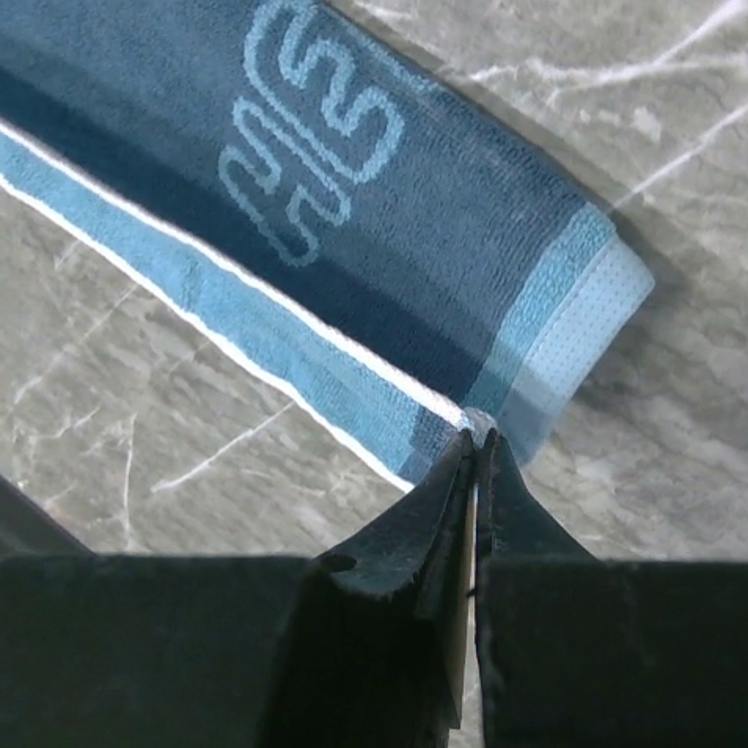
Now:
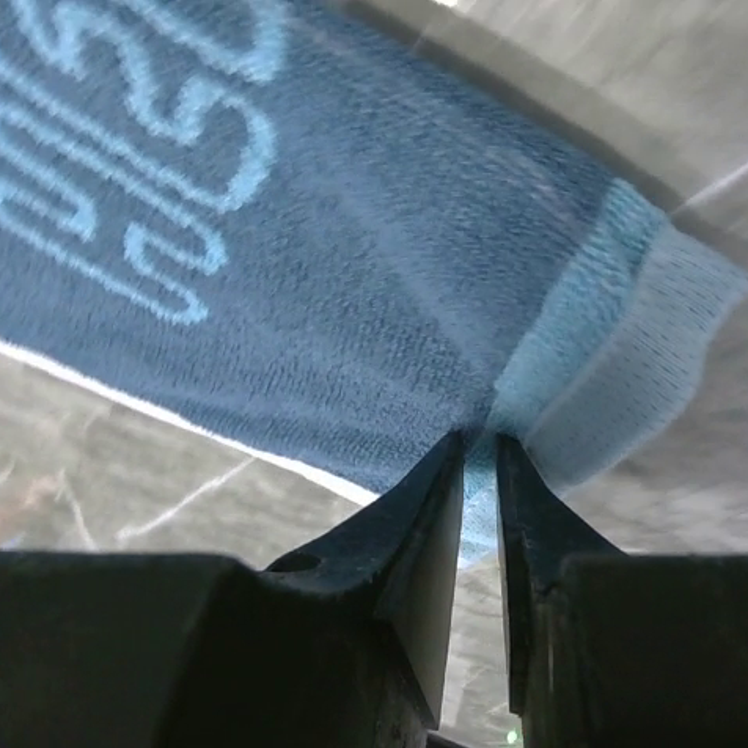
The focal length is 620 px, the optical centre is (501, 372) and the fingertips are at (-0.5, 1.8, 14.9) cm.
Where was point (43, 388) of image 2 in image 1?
[152, 334]
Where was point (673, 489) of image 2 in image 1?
[578, 457]
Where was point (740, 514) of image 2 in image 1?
[625, 485]
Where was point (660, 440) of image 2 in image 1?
[571, 408]
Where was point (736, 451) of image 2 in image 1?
[619, 422]
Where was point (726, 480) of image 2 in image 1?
[613, 449]
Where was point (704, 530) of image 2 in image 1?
[600, 500]
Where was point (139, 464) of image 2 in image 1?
[196, 411]
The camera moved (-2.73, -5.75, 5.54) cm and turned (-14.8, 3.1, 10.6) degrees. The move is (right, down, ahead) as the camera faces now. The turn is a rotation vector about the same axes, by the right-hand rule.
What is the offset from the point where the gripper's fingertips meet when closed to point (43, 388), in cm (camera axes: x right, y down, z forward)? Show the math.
Same point in image 1: (152, 334)
Lens distortion: small
Corrected for the turn = (152, 334) rotated by (14.8, -3.1, -10.6) degrees = (76, 239)
Disparity in y = 239 - 388 = -149 px
Pixels from centre = 239 - 372 = -133 px
Depth = (focal length × move down - pixels from centre × move ahead) / disparity = (620 × (-5.75) - (-133) × 5.54) / (-149) = (-3565 - (-736.82)) / (-149) = -2828.18 / (-149) = 19.0 cm
Right of the camera ≈ -14.3 cm
Down from the camera ≈ 0.5 cm
Offset = (right, down, depth) - fingertips = (-14.3, 0.5, 19.0) - (-0.5, 1.8, 14.9) = (-13.8, -1.3, 4.1) cm
Between the fingers? no
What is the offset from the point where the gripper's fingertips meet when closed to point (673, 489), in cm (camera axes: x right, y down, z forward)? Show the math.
Same point in image 1: (578, 457)
Lens distortion: small
Corrected for the turn = (578, 457) rotated by (14.8, -3.1, -10.6) degrees = (544, 284)
Disparity in y = 284 - 489 = -205 px
Pixels from centre = 284 - 372 = -88 px
Depth = (focal length × move down - pixels from centre × move ahead) / disparity = (620 × (-5.75) - (-88) × 5.54) / (-205) = (-3565 - (-487.52)) / (-205) = -3077.48 / (-205) = 15.0 cm
Right of the camera = (x - centre x) × depth / focal length = (673 - 501) × 15.0 / 620 = 4.2 cm
Down from the camera = (y - centre y) × depth / focal length = (489 - 372) × 15.0 / 620 = 2.8 cm
Offset = (right, down, depth) - fingertips = (4.2, 2.8, 15.0) - (-0.5, 1.8, 14.9) = (4.7, 1.0, 0.1) cm
Between the fingers? maybe
